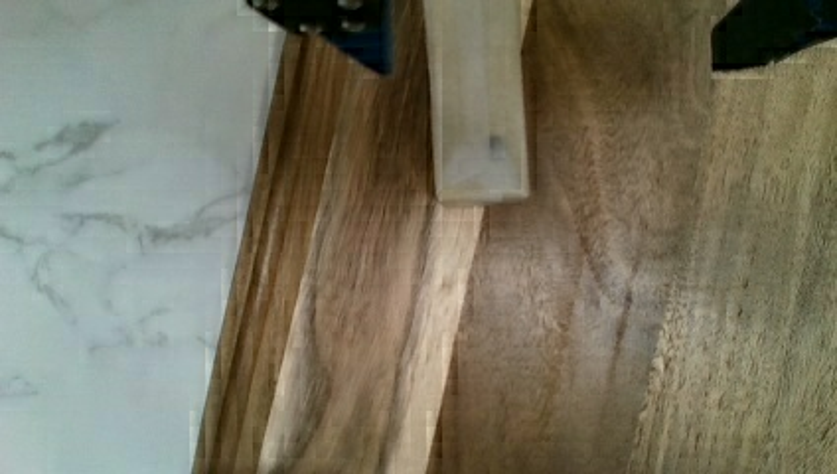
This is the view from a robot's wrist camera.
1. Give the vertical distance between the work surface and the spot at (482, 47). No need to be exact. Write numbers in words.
Forty-nine millimetres.
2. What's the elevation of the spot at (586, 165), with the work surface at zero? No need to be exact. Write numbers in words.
Sixteen millimetres.
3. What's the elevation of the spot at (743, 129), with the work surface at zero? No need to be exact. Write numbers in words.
Sixteen millimetres.
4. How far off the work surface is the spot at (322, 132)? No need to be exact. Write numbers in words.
Sixteen millimetres.
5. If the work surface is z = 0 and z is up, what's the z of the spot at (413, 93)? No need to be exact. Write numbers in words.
Sixteen millimetres.
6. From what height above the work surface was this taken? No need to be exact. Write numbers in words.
Two hundred fifty-one millimetres.
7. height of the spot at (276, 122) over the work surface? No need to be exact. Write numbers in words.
Seventeen millimetres.
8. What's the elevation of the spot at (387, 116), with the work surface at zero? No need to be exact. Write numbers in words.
Sixteen millimetres.
